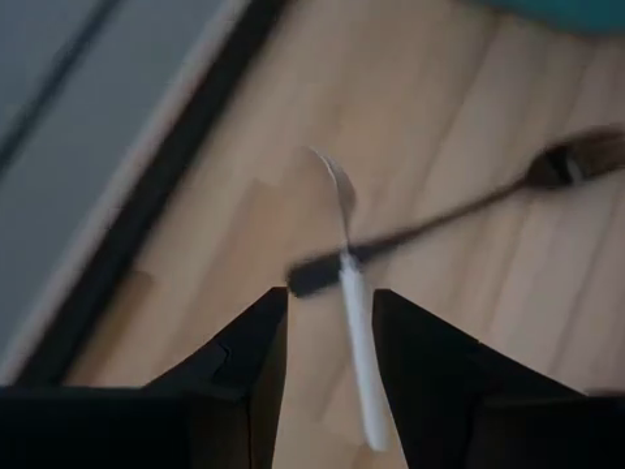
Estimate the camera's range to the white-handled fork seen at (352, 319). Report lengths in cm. 21.2 cm
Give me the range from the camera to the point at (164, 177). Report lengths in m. 0.240 m
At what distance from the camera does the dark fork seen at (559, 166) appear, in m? 0.221 m
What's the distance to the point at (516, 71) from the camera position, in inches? 9.8 in
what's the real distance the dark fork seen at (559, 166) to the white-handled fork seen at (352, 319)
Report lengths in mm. 134 mm
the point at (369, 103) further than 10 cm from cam yes
